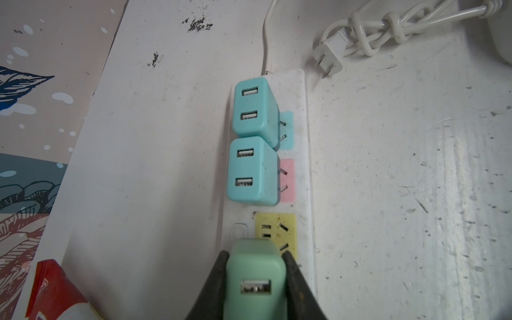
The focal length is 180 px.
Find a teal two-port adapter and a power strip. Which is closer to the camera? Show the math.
Teal two-port adapter: pixel (253, 167), depth ≈ 11.4 cm
Power strip: pixel (287, 82), depth ≈ 17.2 cm
Comparison: 11.4 < 17.2
Closer to the camera: teal two-port adapter
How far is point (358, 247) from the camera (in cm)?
14.8
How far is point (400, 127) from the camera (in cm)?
15.8
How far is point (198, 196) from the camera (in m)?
0.21
